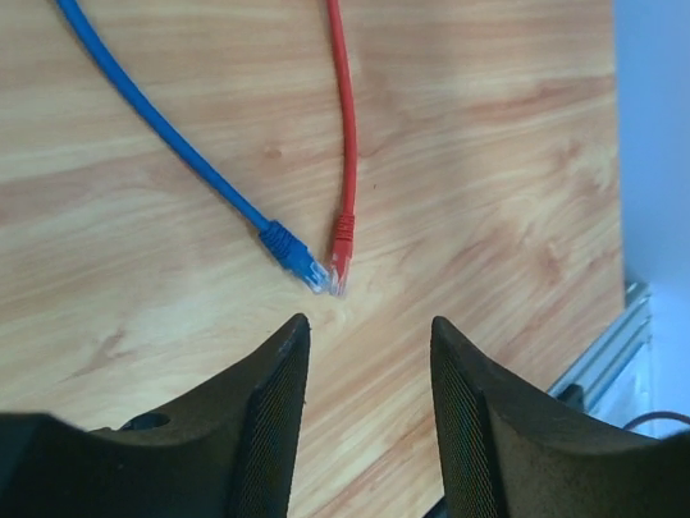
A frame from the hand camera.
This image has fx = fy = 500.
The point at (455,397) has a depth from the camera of 104 millimeters.
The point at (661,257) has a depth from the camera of 571 millimeters.
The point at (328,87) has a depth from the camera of 254 millimeters.
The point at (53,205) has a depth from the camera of 182 millimeters.
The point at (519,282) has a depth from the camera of 394 millimeters.
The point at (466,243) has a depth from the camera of 343 millimeters.
